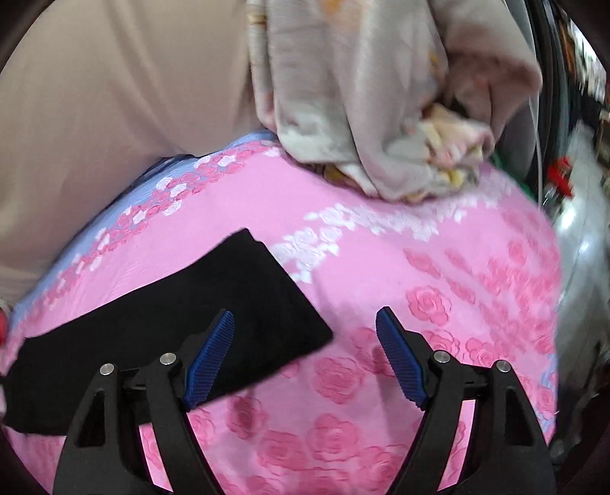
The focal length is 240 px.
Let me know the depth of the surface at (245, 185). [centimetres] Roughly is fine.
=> 32 cm
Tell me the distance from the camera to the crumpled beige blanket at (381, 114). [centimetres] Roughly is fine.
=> 23 cm
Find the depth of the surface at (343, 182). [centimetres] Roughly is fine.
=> 31 cm
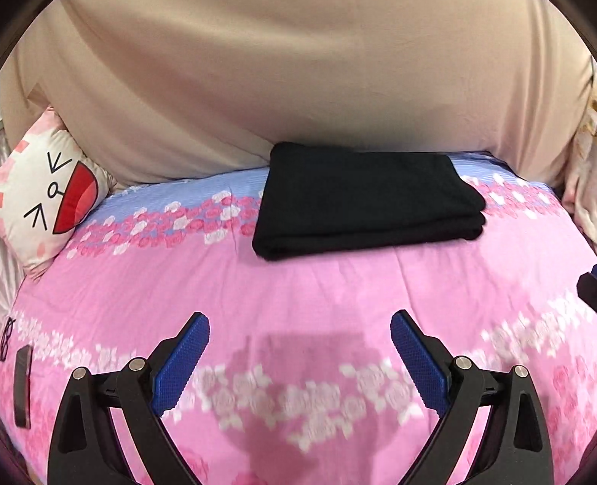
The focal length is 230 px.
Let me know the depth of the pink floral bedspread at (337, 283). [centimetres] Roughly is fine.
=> 24 cm
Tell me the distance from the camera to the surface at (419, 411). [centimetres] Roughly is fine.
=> 13 cm
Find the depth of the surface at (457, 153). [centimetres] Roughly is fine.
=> 40 cm
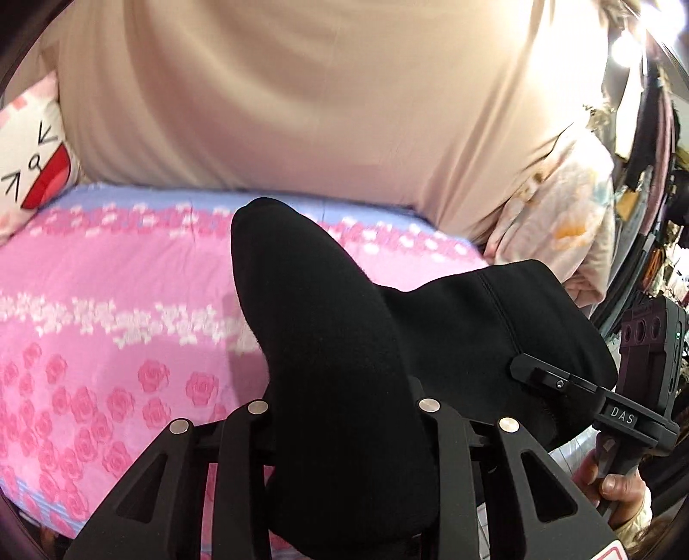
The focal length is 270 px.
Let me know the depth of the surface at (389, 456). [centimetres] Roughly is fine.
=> 6 cm
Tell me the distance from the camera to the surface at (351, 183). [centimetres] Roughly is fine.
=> 58 cm
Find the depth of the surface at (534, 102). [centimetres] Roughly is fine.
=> 45 cm
